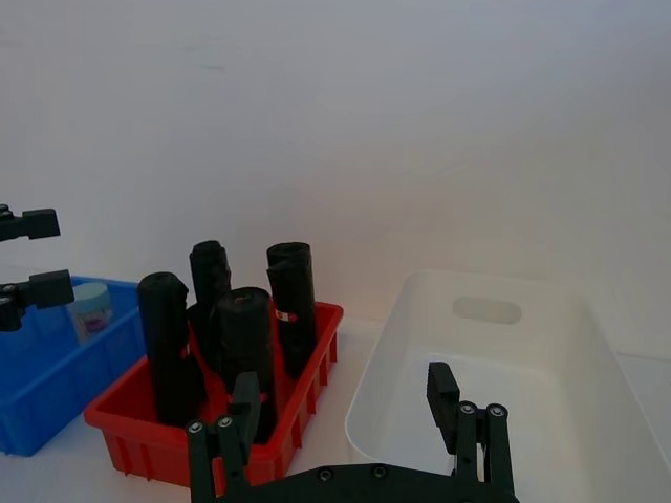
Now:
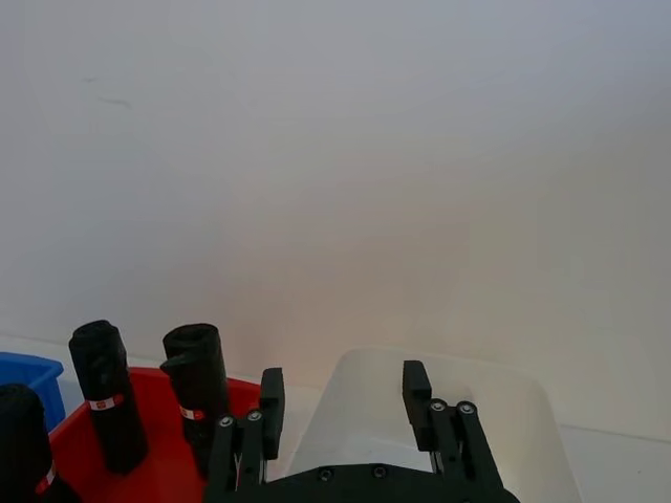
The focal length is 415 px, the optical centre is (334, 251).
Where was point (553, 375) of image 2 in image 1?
[592, 304]
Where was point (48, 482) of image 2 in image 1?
[187, 352]
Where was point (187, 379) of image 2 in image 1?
[286, 283]
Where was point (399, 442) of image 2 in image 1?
[455, 357]
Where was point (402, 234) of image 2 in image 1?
[459, 176]
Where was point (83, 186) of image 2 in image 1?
[181, 142]
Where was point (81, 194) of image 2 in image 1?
[178, 149]
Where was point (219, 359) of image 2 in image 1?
[310, 271]
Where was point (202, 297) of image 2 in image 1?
[279, 239]
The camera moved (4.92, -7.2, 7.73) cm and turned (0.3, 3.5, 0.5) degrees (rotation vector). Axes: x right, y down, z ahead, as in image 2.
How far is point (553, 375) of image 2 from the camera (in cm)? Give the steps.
Same point in image 1: (592, 304)
Lens distortion: small
Corrected for the turn = (592, 304) rotated by (-0.3, -3.5, -0.5) degrees = (559, 302)
Shift in y = 302 - 375 = -73 px
Pixels from centre = 302 - 251 = 51 px
Depth = (focal length * move down - pixels from centre * move ahead) / shift = (415 * (-7.2) - 51 * 7.73) / (-73) = (-2988 - 394.23) / (-73) = -3382.23 / (-73) = 46.3 cm
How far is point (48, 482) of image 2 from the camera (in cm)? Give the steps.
Same point in image 1: (187, 352)
Lens distortion: small
Corrected for the turn = (187, 352) rotated by (-0.3, -3.5, -0.5) degrees = (159, 358)
Shift in y = 358 - 482 = -124 px
Pixels from centre = 358 - 251 = 107 px
Depth = (focal length * move down - pixels from centre * move ahead) / shift = (415 * (-7.2) - 107 * 7.73) / (-124) = (-2988 - 827.11) / (-124) = -3815.11 / (-124) = 30.8 cm
